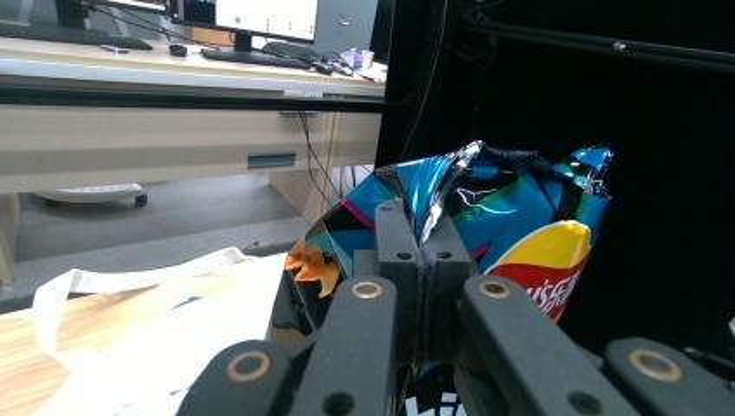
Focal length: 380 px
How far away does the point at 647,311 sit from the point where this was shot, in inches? It's about 43.0in away.
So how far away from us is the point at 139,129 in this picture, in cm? I'd say 124.5cm.
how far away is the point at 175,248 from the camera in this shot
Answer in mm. Somewhere near 1525mm.
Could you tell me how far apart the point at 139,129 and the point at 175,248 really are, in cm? approx 51.2cm
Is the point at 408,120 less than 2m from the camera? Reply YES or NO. YES
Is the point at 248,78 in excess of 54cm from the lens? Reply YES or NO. YES
